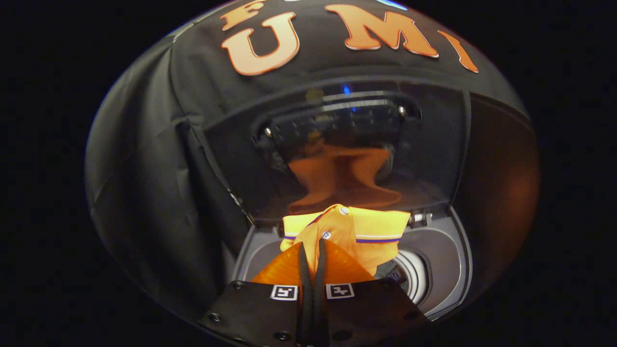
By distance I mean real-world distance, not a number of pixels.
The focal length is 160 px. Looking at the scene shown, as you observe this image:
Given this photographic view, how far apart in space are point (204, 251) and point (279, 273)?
74.3 cm

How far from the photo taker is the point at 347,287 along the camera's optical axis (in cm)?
6.4

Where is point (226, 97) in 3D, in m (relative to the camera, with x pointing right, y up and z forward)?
(-0.346, 0.379, 0.482)

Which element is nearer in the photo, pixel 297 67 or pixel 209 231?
pixel 297 67

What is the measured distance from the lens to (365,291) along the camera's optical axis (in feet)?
0.193

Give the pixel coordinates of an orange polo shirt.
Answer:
[352, 236]

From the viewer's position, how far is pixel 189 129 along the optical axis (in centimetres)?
46.8

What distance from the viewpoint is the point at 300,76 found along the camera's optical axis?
399mm

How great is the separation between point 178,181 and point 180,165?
7.3 cm

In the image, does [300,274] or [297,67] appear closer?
[300,274]

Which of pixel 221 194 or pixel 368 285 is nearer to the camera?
pixel 368 285

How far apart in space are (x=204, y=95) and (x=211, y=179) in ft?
1.439

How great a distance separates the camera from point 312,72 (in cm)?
38.3

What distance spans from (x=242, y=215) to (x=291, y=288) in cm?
83.4

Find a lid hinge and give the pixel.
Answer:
(417, 218)

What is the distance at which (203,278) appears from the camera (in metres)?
0.468

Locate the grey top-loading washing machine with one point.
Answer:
(448, 260)

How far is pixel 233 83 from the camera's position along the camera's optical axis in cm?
43.8

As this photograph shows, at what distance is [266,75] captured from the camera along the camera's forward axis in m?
0.408

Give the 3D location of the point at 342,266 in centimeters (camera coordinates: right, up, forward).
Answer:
(2.1, -7.0, 9.5)
